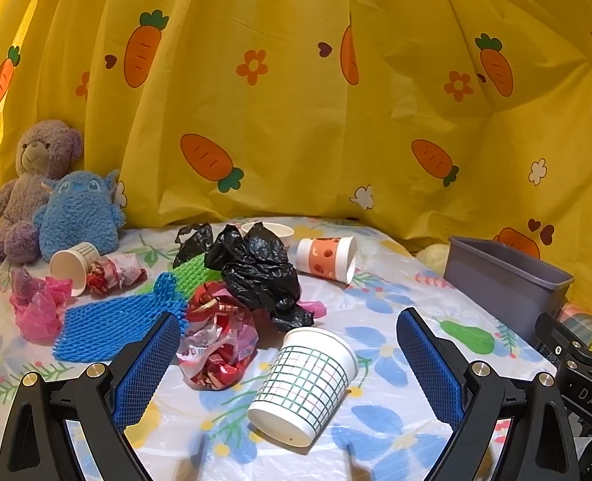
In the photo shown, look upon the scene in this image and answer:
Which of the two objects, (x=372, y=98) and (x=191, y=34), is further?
(x=372, y=98)

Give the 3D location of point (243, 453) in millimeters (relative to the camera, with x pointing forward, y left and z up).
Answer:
(148, 36, -153)

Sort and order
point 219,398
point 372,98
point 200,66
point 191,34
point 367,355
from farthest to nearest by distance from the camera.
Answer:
point 372,98
point 200,66
point 191,34
point 367,355
point 219,398

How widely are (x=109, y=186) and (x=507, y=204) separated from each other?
3.086 ft

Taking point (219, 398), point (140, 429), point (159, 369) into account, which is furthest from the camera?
point (219, 398)

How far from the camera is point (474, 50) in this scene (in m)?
0.42

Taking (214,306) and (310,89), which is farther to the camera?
(310,89)

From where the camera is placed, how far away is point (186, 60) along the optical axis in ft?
1.40

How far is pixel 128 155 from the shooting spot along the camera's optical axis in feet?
1.40

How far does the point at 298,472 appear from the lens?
138 millimetres

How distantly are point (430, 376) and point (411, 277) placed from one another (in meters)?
0.38

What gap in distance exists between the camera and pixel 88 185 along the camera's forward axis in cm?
40.8

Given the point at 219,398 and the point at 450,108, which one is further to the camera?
the point at 450,108

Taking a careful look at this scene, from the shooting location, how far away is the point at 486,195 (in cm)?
61.2

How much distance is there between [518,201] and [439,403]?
69.1 cm

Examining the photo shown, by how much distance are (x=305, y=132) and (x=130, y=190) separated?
360 mm

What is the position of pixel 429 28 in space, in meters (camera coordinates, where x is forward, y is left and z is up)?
(0.440, -0.326, 0.505)

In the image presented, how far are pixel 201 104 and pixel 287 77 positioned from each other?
0.623 feet

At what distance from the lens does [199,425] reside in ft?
0.54

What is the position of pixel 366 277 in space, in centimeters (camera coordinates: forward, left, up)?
(41.8, -11.2, -5.8)

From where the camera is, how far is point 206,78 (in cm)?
47.7

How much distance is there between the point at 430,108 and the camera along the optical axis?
1.871 ft

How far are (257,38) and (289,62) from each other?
0.360ft
